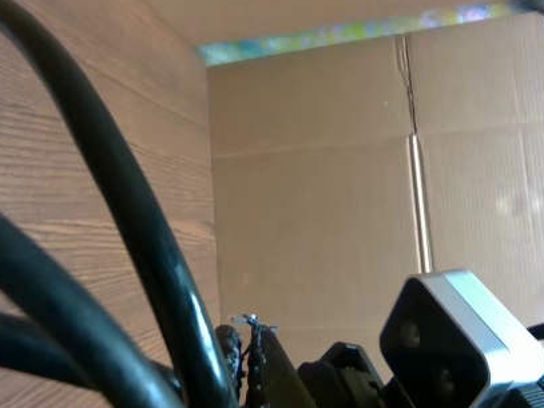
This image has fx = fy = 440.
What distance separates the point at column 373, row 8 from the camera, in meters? 0.800
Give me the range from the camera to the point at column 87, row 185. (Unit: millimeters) 531
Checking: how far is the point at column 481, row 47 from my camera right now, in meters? 0.844
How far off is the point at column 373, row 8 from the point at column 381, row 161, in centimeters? 28.8
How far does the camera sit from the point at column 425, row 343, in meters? 0.152
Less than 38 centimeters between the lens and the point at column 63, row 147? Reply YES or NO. NO
